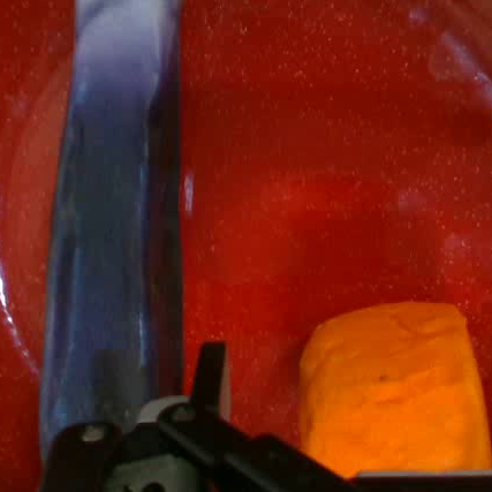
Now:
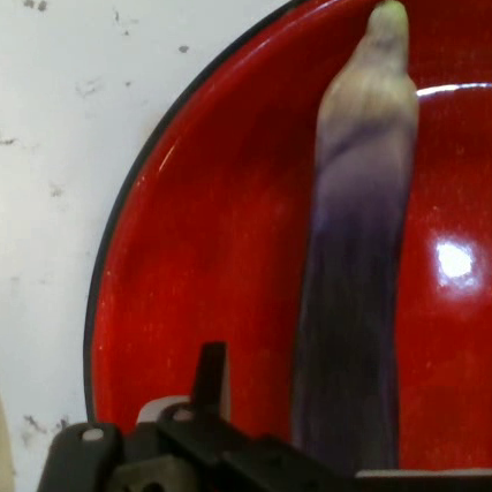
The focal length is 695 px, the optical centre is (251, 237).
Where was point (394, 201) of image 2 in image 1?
[150, 65]
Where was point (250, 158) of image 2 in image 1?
[29, 29]
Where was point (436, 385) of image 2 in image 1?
[219, 267]
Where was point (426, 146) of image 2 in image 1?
[211, 24]
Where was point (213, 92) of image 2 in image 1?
out of view
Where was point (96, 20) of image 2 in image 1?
out of view
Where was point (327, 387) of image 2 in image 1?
[80, 254]
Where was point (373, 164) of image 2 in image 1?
[128, 26]
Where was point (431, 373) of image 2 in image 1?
[215, 255]
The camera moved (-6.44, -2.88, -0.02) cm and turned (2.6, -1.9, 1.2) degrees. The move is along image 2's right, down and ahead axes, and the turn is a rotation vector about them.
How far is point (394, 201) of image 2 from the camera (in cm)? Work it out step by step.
In image 1: (150, 65)
Lens distortion: small
Corrected for the turn = (150, 65) rotated by (-2.6, 1.9, -1.2) degrees = (171, 101)
Disparity in x = 171 - 394 = -223 px
Pixels from centre = 171 - 251 = -80 px
Depth = (focal length * move right - pixels from centre * move ahead) / disparity = (695 * (-6.44) - (-80) * (-0.02)) / (-223) = (-4475.8 - 1.6) / (-223) = -4477.4 / (-223) = 20.1 cm
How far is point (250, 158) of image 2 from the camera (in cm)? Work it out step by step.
In image 1: (29, 29)
Lens distortion: small
Corrected for the turn = (29, 29) rotated by (-2.6, 1.9, -1.2) degrees = (53, 69)
Disparity in x = 53 - 250 = -197 px
Pixels from centre = 53 - 251 = -198 px
Depth = (focal length * move right - pixels from centre * move ahead) / disparity = (695 * (-6.44) - (-198) * (-0.02)) / (-197) = (-4475.8 - 3.96) / (-197) = -4479.76 / (-197) = 22.7 cm
